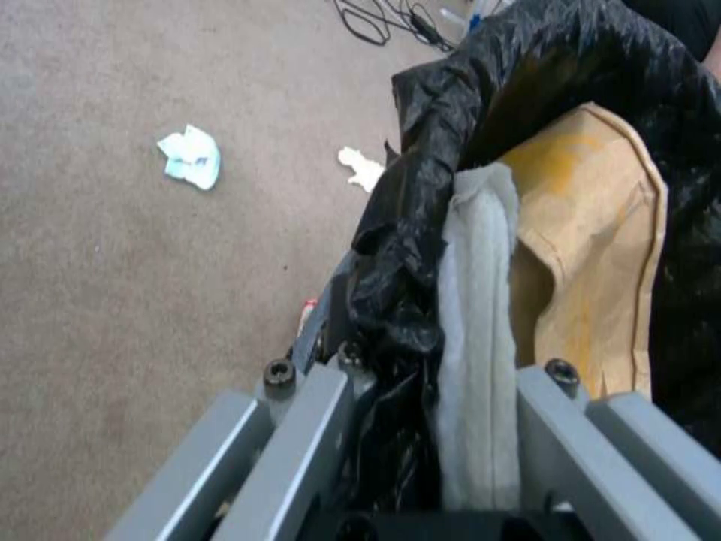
<question>Give the depth of the bin at x=593, y=256 relative to the camera.</question>
<answer>About 0.14 m</answer>
<question>Checking: how far is the black liner at x=408, y=248 from my camera right now?</question>
<answer>About 0.11 m</answer>
<question>Could you estimate how far pixel x=273, y=22 is from the camera?</question>
<answer>About 1.13 m</answer>
<question>For this image, is the camera closer to pixel x=644, y=118 or not, when compared with pixel x=574, y=399?</question>
<answer>No</answer>
<question>Could you estimate how far pixel x=412, y=289 is from the camera?</question>
<answer>About 0.11 m</answer>
<question>I need to know if pixel x=304, y=470 is closer than 0.12 m to the camera.</question>
<answer>Yes</answer>
<question>Straight-line distance, pixel x=273, y=22 to the bin at x=593, y=256?</question>
<answer>About 1.20 m</answer>
